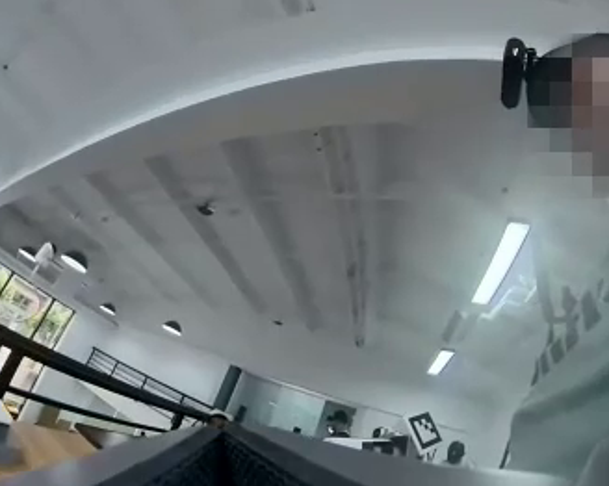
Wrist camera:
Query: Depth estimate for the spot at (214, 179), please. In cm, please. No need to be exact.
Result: about 352 cm
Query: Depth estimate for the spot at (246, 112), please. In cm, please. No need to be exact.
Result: about 111 cm
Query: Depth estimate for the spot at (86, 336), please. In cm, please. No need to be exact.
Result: about 556 cm
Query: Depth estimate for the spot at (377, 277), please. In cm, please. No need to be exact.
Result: about 399 cm
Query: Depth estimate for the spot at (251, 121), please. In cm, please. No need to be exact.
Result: about 114 cm
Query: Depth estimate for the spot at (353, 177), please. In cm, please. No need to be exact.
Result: about 284 cm
